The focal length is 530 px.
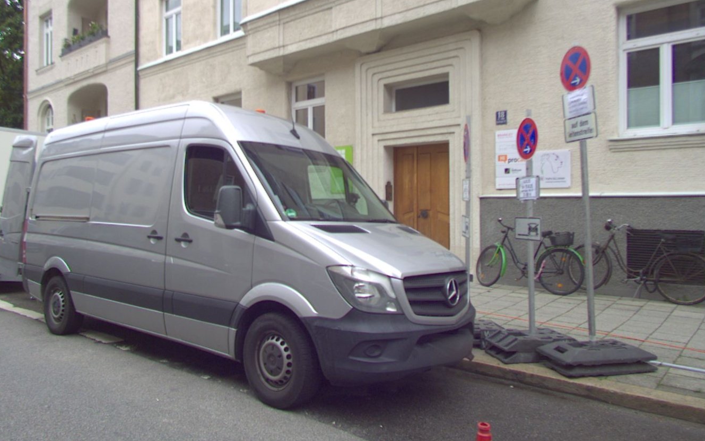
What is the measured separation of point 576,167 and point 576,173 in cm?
9

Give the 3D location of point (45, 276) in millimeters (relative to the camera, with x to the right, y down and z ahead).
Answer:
(-3876, 697, 6340)

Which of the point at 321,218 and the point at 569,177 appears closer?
the point at 321,218

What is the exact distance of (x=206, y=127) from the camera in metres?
4.63

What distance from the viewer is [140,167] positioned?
203 inches

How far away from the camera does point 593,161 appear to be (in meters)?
8.72

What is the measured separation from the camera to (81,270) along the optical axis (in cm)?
561

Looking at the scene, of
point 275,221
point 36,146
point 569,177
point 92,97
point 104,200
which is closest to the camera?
point 275,221

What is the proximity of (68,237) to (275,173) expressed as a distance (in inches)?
127

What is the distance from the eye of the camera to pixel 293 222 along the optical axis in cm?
394

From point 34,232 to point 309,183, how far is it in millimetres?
3713

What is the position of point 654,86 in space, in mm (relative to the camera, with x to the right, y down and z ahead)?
(4511, -1976, 8481)

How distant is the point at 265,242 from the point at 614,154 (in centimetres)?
658

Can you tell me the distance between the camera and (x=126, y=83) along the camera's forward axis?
1729cm

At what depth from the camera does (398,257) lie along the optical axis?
3.89 meters

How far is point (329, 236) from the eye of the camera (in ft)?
12.8

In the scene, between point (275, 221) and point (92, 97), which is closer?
point (275, 221)

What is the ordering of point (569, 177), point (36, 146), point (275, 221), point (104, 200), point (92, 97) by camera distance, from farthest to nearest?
1. point (92, 97)
2. point (569, 177)
3. point (36, 146)
4. point (104, 200)
5. point (275, 221)

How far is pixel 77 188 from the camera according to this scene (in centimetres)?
590

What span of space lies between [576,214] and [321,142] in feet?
17.4

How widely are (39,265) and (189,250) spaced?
3144 millimetres

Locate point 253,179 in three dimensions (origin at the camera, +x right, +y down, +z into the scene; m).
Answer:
(-0.81, -0.32, 4.19)
